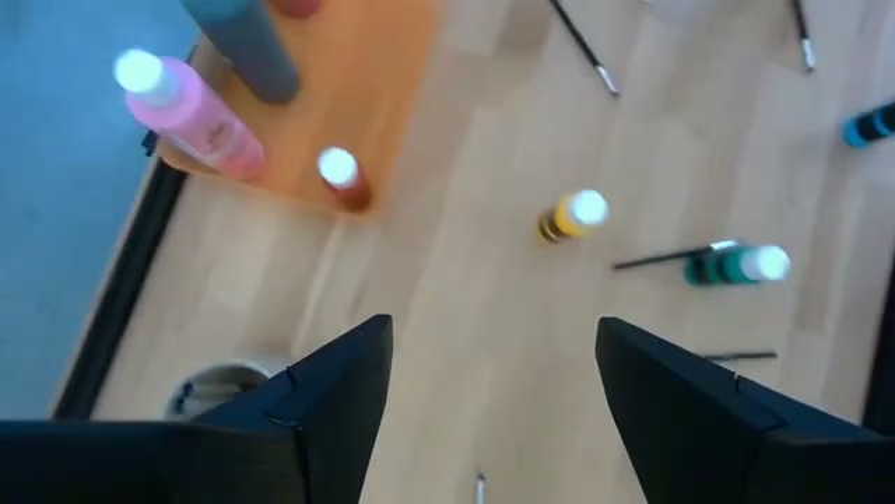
**Question:** Along the gripper's pointing direction, would the beige cup located at (x=217, y=388) lie beyond a 77 mm advance?
A) No
B) Yes
**Answer:** B

**Question:** How much do the fingers need to go left or right to get in line with the beige cup located at (x=217, y=388)?
A) right by 176 mm
B) left by 176 mm
**Answer:** B

**Question:** From the hand camera, give the beige cup located at (x=217, y=388)'s vertical offset from the gripper centerline.
A) up by 140 mm
B) down by 140 mm
**Answer:** B

